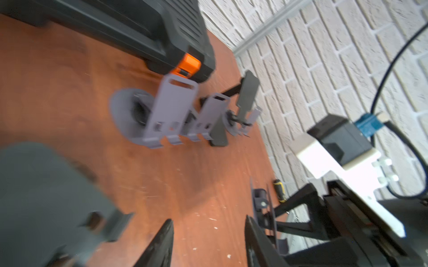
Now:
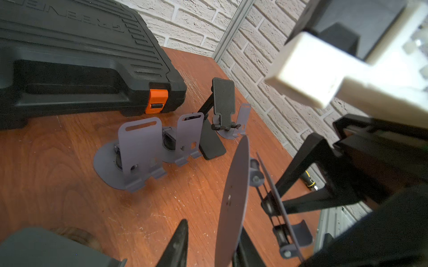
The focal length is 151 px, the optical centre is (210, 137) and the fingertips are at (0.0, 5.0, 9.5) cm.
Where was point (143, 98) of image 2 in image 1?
[176, 59]
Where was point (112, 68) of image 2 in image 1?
[158, 12]
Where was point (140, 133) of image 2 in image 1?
[180, 92]
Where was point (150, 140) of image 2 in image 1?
[184, 103]
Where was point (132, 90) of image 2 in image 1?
[171, 45]
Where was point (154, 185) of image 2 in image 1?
[162, 149]
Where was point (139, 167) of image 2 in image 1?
[162, 126]
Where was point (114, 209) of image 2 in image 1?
[121, 159]
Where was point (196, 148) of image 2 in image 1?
[208, 130]
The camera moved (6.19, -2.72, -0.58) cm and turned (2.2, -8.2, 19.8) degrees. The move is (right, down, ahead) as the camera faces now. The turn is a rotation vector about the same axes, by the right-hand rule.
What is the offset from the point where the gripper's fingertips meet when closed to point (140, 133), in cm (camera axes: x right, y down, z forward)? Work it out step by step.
Same point in image 1: (180, 92)
Lens distortion: small
Corrected for the turn = (180, 92) rotated by (-2.2, 8.2, -19.8) degrees = (190, 108)
Shift in x = 190 - 140 = 50 px
Pixels from centre = 190 - 210 = -20 px
Depth = (focal length * move right - pixels from centre * move ahead) / shift = (151 * 6.19 - (-20) * (-0.58)) / 50 = (934.69 - 11.6) / 50 = 923.09 / 50 = 18.5 cm
Right of the camera = (x - centre x) * depth / focal length = (140 - 210) * 18.5 / 151 = -8.6 cm
Down from the camera = (y - centre y) * depth / focal length = (133 - 137) * 18.5 / 151 = -0.5 cm
From the fingertips = (right, down, depth) - fingertips = (-8.6, -0.5, 18.5) - (0.0, 5.0, 9.5) = (-8.6, -5.5, 9.0) cm
Would closing now pinch that exact spot? no
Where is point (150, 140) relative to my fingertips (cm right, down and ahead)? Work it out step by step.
Same point in image 1: (184, 103)
Lens distortion: small
Corrected for the turn = (184, 103) rotated by (-2.2, 8.2, -19.8) degrees = (197, 116)
Shift in x = 197 - 150 = 47 px
Pixels from centre = 197 - 210 = -13 px
Depth = (focal length * move right - pixels from centre * move ahead) / shift = (151 * 6.19 - (-13) * (-0.58)) / 47 = (934.69 - 7.54) / 47 = 927.15 / 47 = 19.7 cm
Right of the camera = (x - centre x) * depth / focal length = (150 - 210) * 19.7 / 151 = -7.8 cm
Down from the camera = (y - centre y) * depth / focal length = (140 - 137) * 19.7 / 151 = 0.4 cm
From the fingertips = (right, down, depth) - fingertips = (-7.8, 0.4, 19.7) - (0.0, 5.0, 9.5) = (-7.8, -4.6, 10.2) cm
Would closing now pinch that exact spot? no
